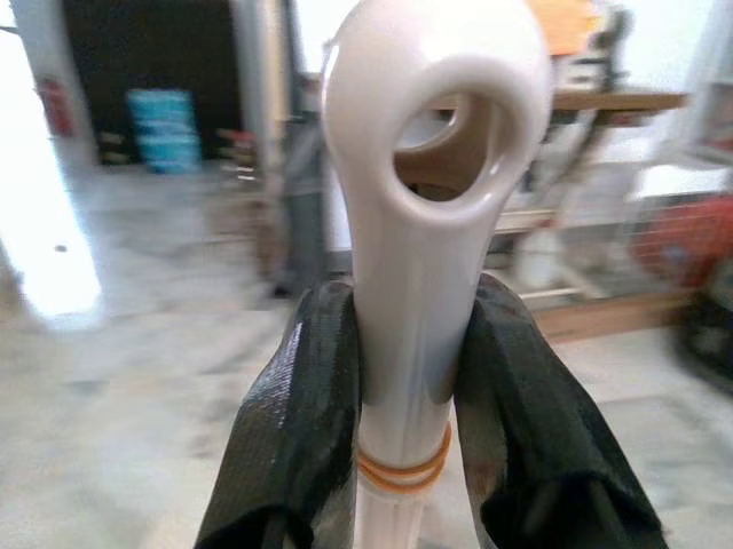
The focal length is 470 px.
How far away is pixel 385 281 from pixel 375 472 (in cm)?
5.6

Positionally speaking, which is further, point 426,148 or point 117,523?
point 117,523

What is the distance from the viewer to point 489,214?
0.218 ft

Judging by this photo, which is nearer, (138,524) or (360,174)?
(360,174)

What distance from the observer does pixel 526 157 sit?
0.208ft

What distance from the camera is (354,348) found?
0.075 meters

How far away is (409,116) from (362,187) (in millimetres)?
11

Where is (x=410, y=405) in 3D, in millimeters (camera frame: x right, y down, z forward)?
(8, 25, 89)

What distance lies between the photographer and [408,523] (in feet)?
0.385

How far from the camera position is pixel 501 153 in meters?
0.064

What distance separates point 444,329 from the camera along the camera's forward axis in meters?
0.078

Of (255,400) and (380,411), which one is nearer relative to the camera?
(255,400)

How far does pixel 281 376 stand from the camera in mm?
65

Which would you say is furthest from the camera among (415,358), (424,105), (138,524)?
(138,524)

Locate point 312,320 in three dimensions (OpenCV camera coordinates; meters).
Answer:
(-0.009, 0.008, 0.077)

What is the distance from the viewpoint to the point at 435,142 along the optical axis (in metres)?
0.069

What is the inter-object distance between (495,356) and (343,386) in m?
0.023

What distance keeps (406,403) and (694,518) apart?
43.64 inches

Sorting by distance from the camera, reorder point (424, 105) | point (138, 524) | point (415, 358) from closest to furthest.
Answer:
1. point (424, 105)
2. point (415, 358)
3. point (138, 524)

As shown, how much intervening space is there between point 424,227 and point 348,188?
0.012 m

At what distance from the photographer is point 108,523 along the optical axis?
2.834 ft

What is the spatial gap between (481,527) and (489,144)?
0.179 ft

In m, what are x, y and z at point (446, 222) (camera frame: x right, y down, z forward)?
(0.010, -0.007, 0.064)
